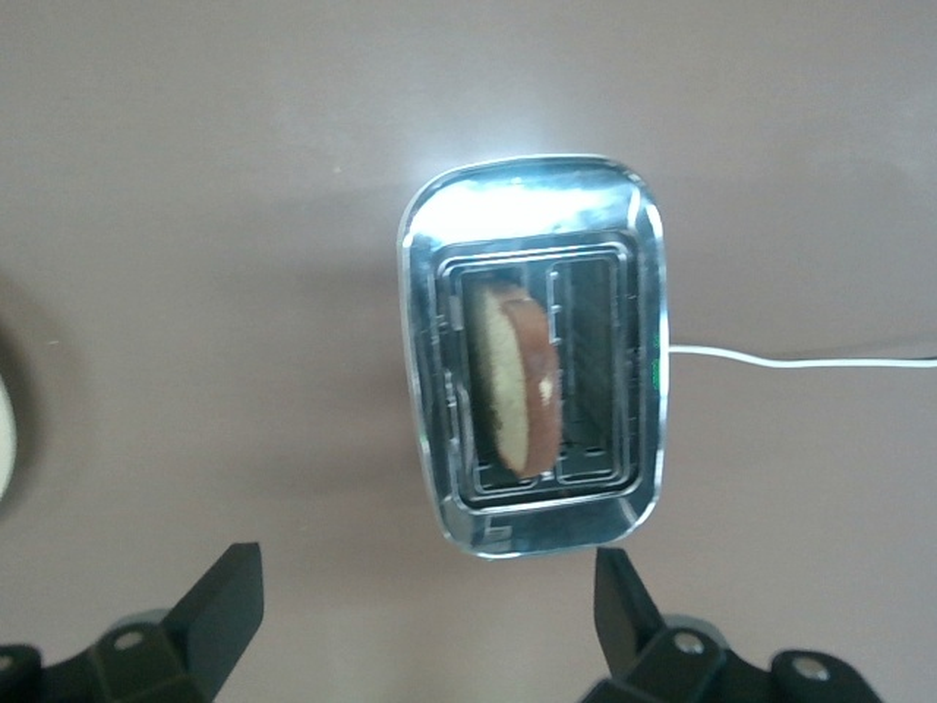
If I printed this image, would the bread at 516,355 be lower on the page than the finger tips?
No.
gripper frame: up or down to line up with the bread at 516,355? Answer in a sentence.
The gripper should go up.
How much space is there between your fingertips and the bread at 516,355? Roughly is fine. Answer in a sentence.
I estimate 14 centimeters.
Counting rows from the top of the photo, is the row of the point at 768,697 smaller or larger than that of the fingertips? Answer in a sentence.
The row number is larger for the point at 768,697.
